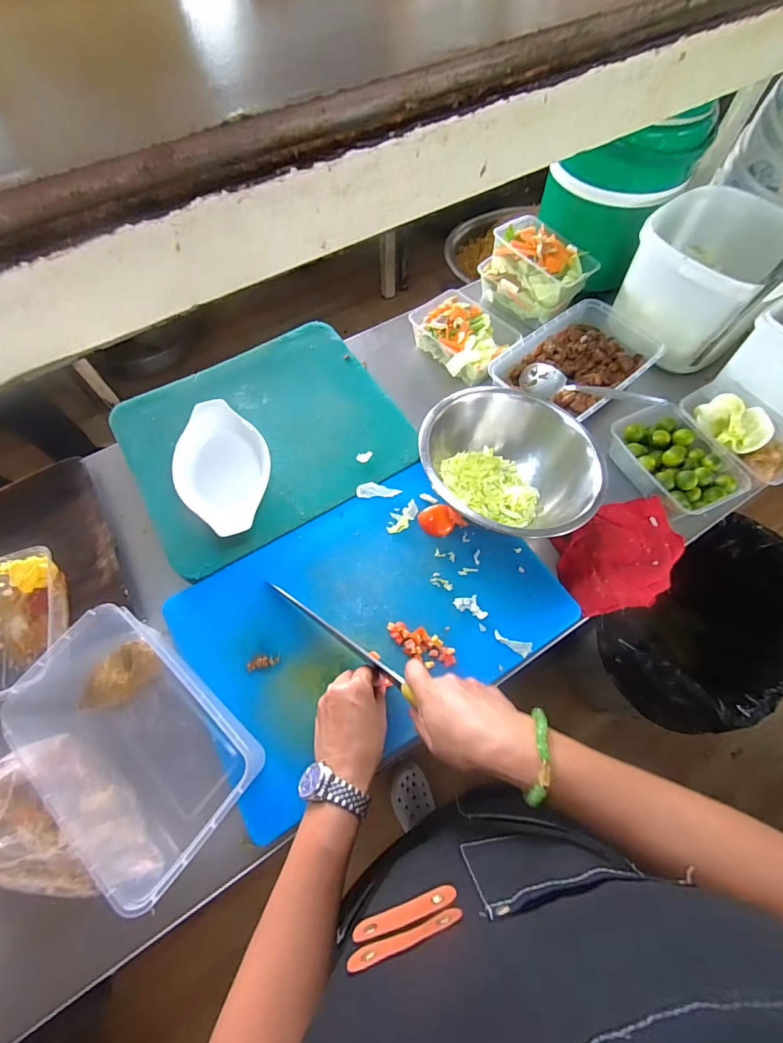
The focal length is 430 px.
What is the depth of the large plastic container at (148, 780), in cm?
44.9
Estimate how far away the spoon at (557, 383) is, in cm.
65.0
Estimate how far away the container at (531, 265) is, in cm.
78.0
